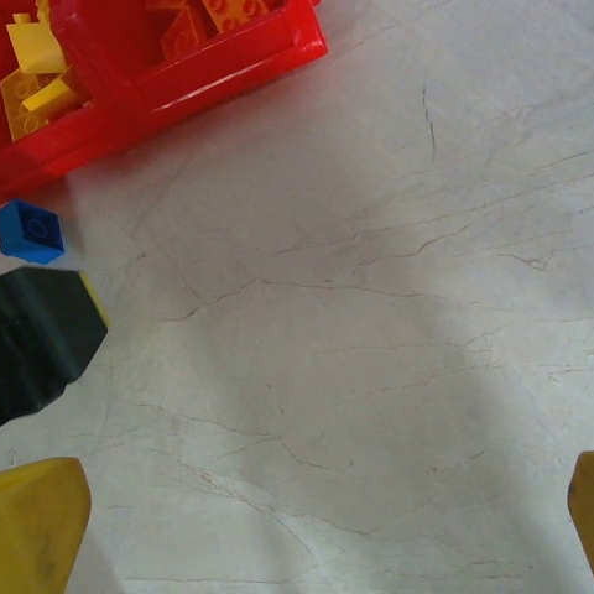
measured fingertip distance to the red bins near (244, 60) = 9 inches.
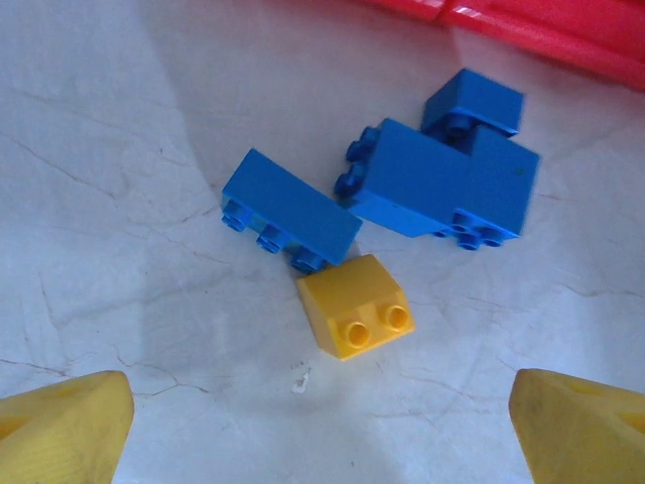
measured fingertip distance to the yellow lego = 2 inches.
